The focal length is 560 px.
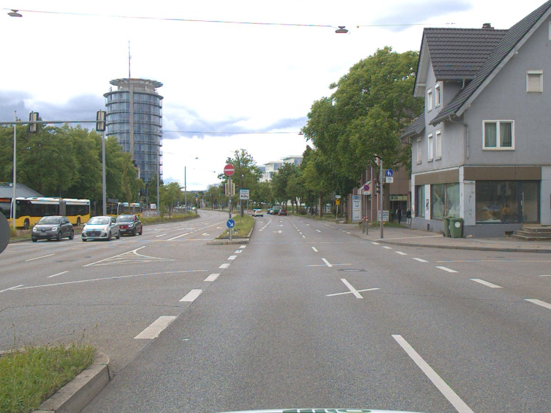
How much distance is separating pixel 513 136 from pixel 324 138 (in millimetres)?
21022

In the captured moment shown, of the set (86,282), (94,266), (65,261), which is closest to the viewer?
(86,282)

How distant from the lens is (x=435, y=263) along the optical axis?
54.4 ft

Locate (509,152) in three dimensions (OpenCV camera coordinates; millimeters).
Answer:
(12173, -2670, 28425)

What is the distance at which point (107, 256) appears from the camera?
2176cm

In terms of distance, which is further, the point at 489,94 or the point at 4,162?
the point at 4,162

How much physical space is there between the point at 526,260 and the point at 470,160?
37.5 feet

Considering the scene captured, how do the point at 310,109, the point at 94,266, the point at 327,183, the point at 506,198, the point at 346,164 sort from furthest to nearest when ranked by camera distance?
the point at 327,183 → the point at 310,109 → the point at 346,164 → the point at 506,198 → the point at 94,266

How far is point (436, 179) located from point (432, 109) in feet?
14.0

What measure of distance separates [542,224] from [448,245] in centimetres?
833

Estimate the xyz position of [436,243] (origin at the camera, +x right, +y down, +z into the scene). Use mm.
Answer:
(7065, 1547, 24136)

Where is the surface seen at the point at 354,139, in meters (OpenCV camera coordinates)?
(6.23, -4.97, 43.31)

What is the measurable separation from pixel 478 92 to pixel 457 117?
200 centimetres

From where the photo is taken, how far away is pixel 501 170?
93.2ft

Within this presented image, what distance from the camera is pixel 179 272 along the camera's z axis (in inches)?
581

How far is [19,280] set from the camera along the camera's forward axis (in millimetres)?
13973

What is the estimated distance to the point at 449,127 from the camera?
31.0 m

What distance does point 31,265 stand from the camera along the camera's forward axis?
18801 mm

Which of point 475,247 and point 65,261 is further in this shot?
point 475,247

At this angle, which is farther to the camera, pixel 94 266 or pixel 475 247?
pixel 475 247

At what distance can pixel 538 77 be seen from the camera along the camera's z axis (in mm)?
28417

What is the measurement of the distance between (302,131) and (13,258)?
99.7ft

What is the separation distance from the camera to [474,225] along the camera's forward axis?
28479mm
